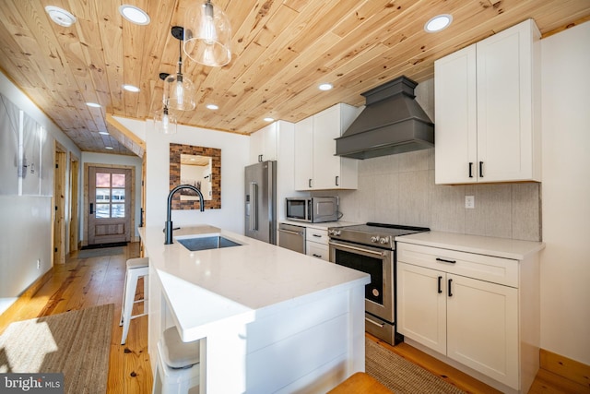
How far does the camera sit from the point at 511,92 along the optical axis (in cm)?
179

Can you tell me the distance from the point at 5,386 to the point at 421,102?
389 cm

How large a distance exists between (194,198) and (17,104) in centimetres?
218

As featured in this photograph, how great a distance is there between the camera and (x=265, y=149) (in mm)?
4215

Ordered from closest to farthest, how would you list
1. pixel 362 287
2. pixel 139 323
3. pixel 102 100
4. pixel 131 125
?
pixel 362 287 < pixel 139 323 < pixel 102 100 < pixel 131 125

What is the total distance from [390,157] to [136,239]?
279 inches

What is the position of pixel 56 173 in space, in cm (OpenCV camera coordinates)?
(-427, -43, 462)

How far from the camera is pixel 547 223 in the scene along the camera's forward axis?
73.9 inches

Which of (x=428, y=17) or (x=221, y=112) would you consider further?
(x=221, y=112)

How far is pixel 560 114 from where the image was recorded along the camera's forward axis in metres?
1.83

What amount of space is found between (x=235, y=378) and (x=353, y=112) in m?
3.13

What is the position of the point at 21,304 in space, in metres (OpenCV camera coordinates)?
(-3.11, 1.22, 2.94)

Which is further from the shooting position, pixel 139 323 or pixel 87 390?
pixel 139 323

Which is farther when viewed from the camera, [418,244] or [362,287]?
[418,244]

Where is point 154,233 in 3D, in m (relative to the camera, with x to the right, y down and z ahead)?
(-1.26, 0.33, 2.31)

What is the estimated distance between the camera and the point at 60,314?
270 centimetres

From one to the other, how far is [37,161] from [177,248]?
10.7ft

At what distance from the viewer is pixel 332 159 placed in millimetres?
3232

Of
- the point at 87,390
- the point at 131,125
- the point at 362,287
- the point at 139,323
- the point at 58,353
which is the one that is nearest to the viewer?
the point at 362,287

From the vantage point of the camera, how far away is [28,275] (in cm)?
322

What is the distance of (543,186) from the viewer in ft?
6.22

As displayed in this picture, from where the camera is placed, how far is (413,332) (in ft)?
6.89

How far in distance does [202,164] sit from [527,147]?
3975 millimetres
